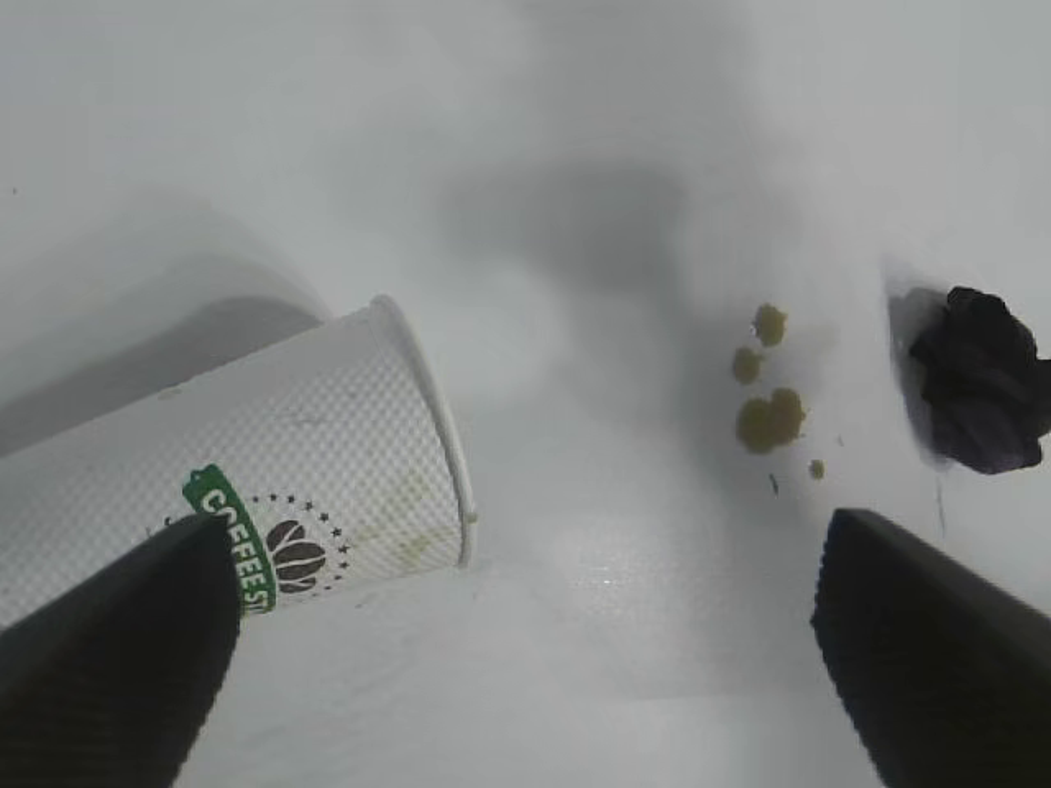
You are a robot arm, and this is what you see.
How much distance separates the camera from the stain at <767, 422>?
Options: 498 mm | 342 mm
342 mm
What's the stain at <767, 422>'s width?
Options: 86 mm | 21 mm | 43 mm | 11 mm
21 mm
